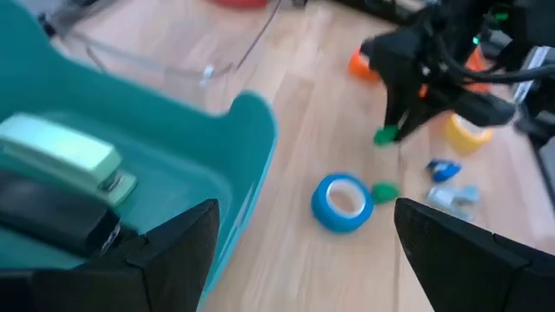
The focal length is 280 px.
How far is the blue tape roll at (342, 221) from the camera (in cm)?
28.0
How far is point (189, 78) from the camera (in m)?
0.38
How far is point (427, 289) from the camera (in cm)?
8.7
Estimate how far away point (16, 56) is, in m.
0.25
